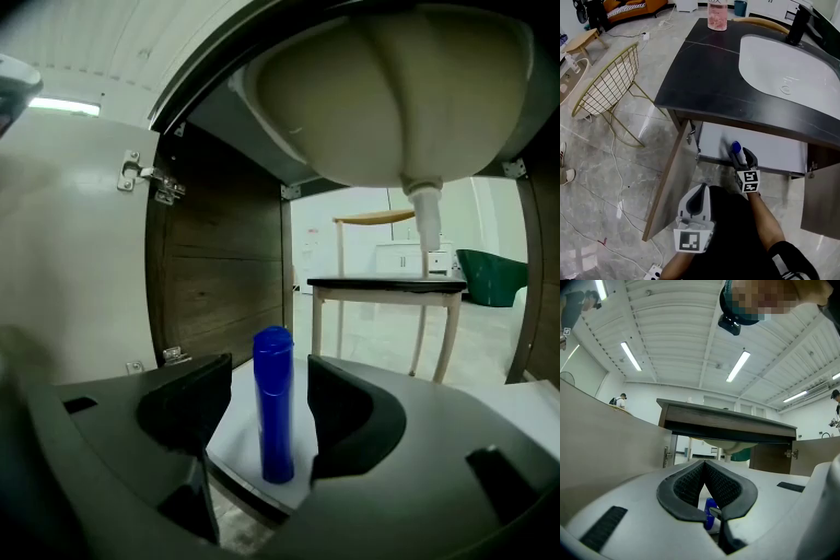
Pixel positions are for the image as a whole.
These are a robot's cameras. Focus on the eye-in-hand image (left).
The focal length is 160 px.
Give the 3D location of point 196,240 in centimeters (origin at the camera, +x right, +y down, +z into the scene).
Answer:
(-14.8, -7.1, 26.7)

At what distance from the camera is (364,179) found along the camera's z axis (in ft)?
0.837

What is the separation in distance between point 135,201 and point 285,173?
41.9 centimetres

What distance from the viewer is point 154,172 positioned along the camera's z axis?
0.550ft

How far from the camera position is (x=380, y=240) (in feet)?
7.821

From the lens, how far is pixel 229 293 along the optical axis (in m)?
0.340

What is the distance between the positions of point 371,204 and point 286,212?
2594 mm

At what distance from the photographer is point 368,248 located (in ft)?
8.161

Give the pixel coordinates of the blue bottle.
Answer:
(273, 405)

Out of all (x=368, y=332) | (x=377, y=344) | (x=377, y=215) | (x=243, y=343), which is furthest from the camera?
(x=368, y=332)

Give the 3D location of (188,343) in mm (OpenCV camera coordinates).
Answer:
(-159, 113, 255)

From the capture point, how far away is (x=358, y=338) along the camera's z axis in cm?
101.1

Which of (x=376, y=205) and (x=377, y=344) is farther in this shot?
(x=376, y=205)

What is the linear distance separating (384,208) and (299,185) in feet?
8.409

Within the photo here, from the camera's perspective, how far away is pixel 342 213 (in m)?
2.694

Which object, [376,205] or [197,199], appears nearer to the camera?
[197,199]

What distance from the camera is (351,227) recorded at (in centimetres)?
262.2

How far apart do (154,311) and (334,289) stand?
1.218 ft
